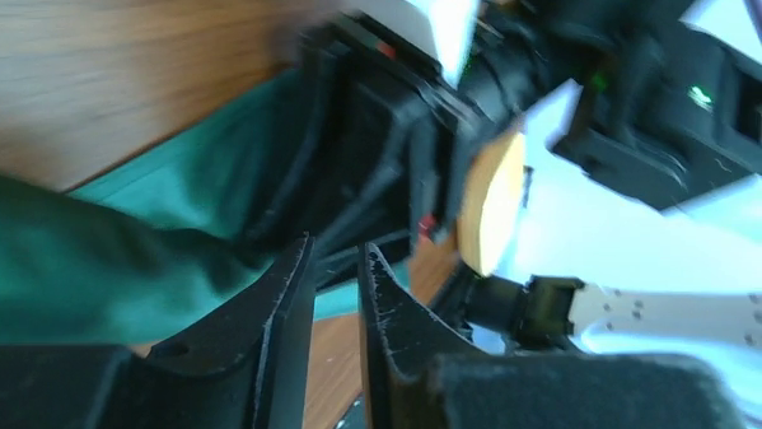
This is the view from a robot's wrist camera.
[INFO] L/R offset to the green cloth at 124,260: Left by 7.6 cm.
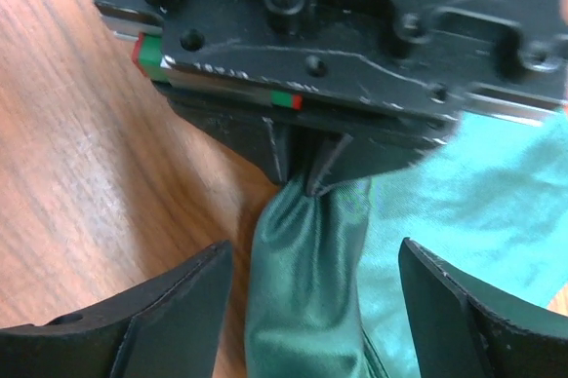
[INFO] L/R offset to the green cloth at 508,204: Right by 10.6 cm.
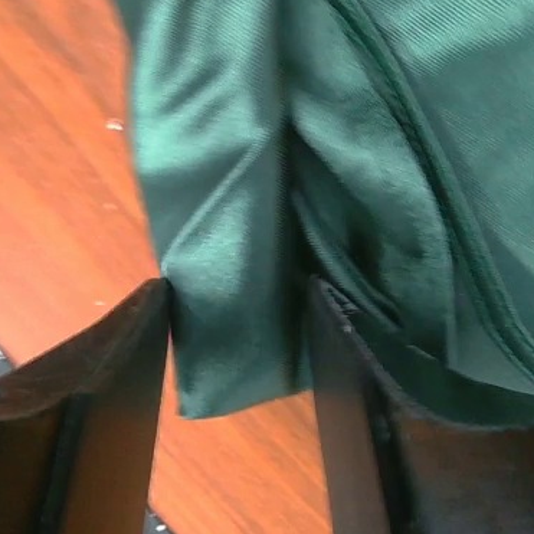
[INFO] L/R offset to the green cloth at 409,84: Right by 3.8 cm.
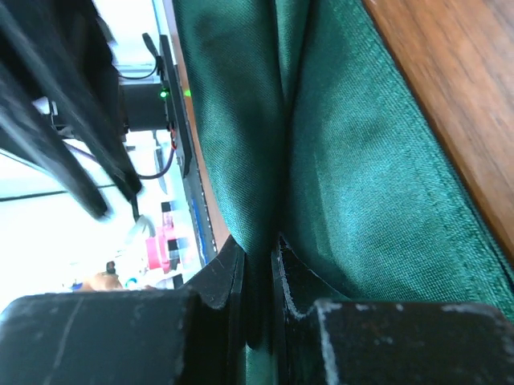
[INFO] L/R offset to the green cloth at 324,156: Right by 2.2 cm.
